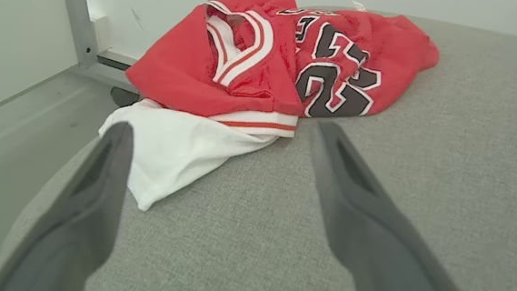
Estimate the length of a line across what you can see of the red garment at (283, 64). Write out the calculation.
Actual size ~ 21.7 cm
Edges: (164, 36), (402, 92)
Apparent size = sqrt((402 - 164)**2 + (92 - 36)**2) = 244 px
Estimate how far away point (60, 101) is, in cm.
117.9
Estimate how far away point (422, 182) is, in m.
0.280
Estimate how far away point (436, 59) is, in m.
0.410
